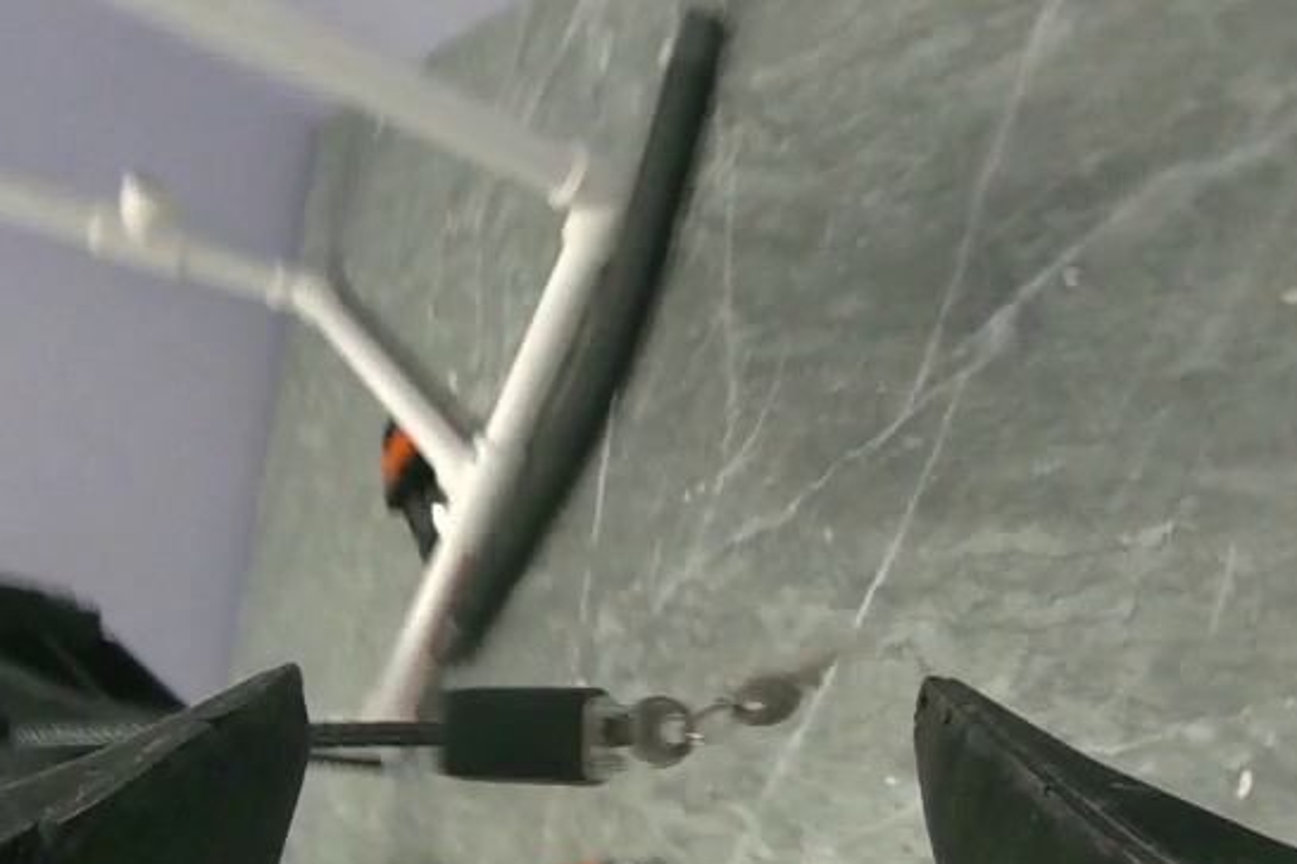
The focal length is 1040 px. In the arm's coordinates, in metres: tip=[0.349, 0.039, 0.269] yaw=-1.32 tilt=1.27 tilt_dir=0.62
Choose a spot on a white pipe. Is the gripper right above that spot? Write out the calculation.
White pipe: pixel (534, 160)
Going straight down, the gripper lands at: (1272, 754)
Error right in the image: about -0.279 m
Error up in the image: about 0.309 m
Image right, in the arm's axes = (cos(yaw), sin(yaw)) = (cos(-1.32), sin(-1.32)) = (0.248, -0.969)
Image up, in the arm's axes = (-sin(yaw), cos(yaw)) = (0.969, 0.248)
Move = error right * image right + error up * image up = -0.279 * (0.248, -0.969) + 0.309 * (0.969, 0.248) = (0.230, 0.347) m
Target = tip + move = (0.349, 0.039) + (0.230, 0.347) = (0.579, 0.386) m
Distance to move = sqrt(0.230^2 + 0.347^2) = 0.416 m
Lined up (within 0.02 m)? 0.416 >= 0.02, so no
